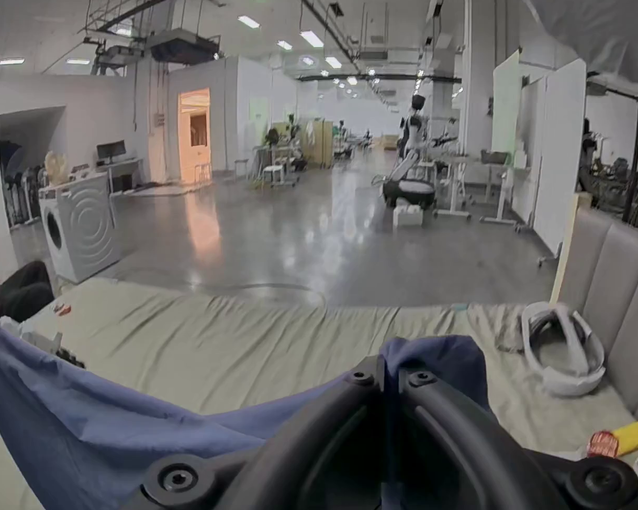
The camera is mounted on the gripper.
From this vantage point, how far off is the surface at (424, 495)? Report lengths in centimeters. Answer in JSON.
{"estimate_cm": 7}
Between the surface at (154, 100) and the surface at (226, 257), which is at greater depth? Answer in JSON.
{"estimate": "surface at (154, 100)"}
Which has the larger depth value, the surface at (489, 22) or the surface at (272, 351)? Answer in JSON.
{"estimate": "surface at (489, 22)"}
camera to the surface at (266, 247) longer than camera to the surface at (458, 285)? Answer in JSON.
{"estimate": true}
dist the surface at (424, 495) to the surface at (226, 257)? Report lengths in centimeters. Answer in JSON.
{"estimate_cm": 281}
